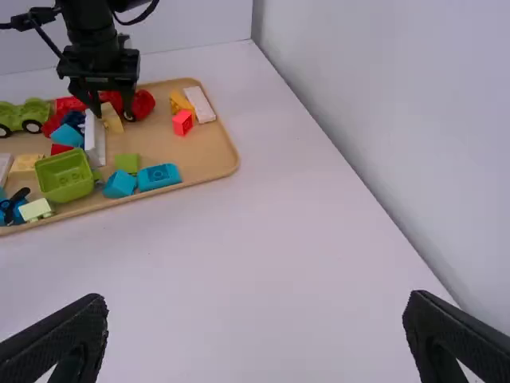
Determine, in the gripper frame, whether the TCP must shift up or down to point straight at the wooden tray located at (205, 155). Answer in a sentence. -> For pointing at the wooden tray located at (205, 155), the required vertical shift in the gripper's own frame is down.
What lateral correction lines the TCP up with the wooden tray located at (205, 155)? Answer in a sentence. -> The off-center distance of the wooden tray located at (205, 155) from the gripper centerline is 0.086 metres left.
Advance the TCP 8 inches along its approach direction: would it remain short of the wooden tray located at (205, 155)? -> Yes
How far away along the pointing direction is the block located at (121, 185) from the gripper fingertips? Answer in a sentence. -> Ignoring sideways offset, the block located at (121, 185) is ahead of the fingertips along the approach axis by 0.330 metres.
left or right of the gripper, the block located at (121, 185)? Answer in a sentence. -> The block located at (121, 185) is positioned to the gripper's left.
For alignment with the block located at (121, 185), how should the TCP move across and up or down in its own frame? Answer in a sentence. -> In gripper coordinates, pointing the fingers straight at the block located at (121, 185) calls for a shift of 0.192 metres left and 0.107 metres down.
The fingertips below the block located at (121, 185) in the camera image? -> Yes.
